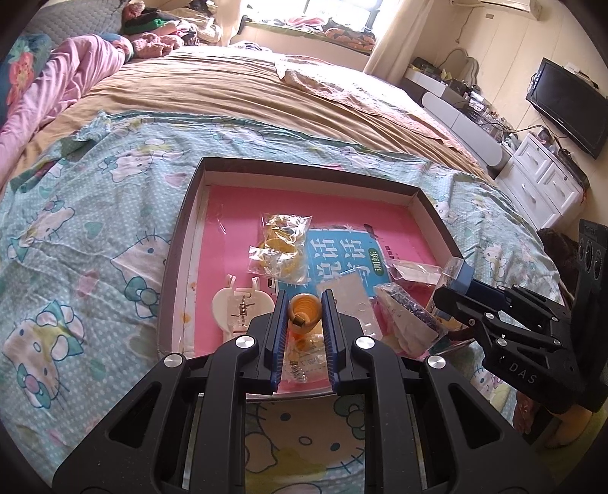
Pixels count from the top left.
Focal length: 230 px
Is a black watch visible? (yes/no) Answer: no
